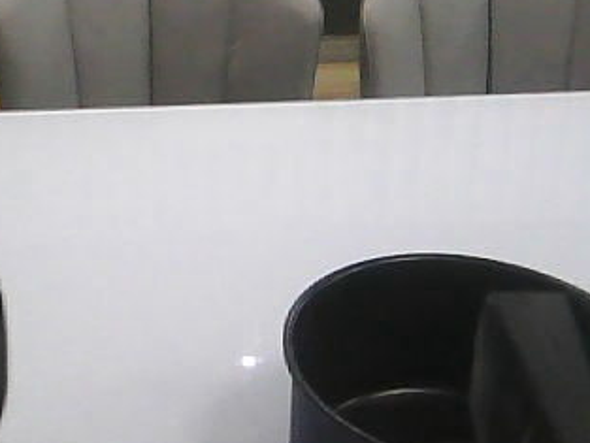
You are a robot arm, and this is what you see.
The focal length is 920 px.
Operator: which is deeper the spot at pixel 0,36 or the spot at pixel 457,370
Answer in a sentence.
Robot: Between the spot at pixel 0,36 and the spot at pixel 457,370, the more distant from the lens is the spot at pixel 0,36.
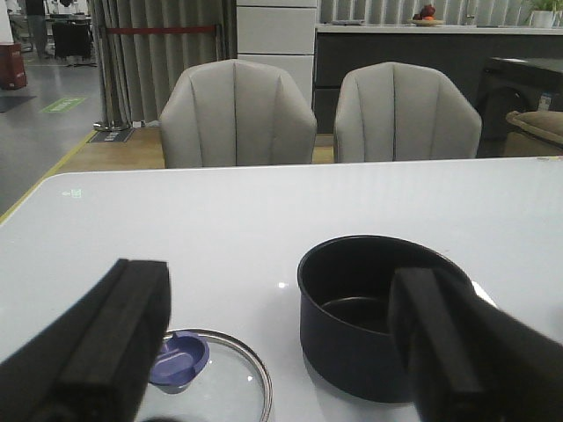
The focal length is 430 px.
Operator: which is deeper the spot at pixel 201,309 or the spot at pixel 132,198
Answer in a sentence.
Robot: Between the spot at pixel 201,309 and the spot at pixel 132,198, the more distant from the lens is the spot at pixel 132,198.
